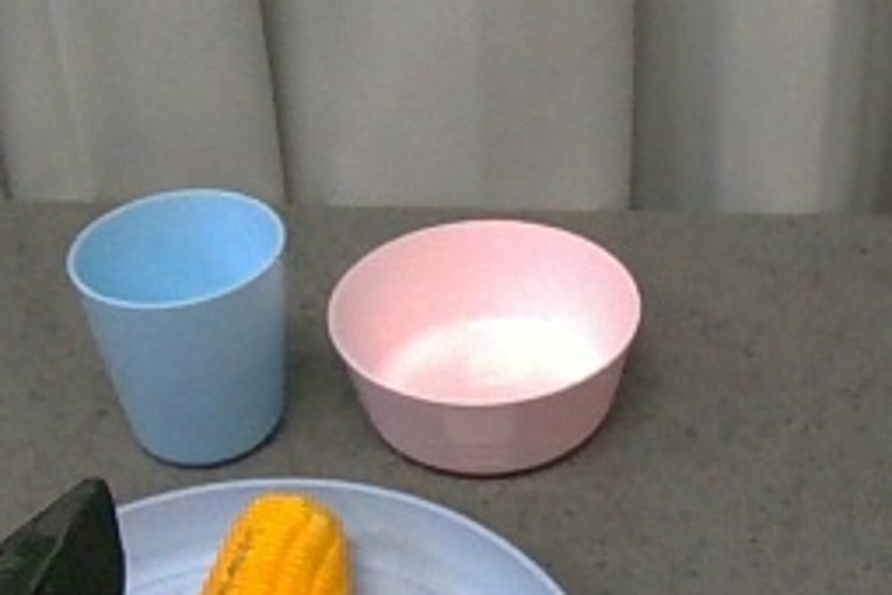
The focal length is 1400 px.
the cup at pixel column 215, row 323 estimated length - 102 mm
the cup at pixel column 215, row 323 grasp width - 67 mm
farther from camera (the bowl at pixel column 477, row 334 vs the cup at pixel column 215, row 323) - the bowl
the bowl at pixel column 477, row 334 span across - 112 mm
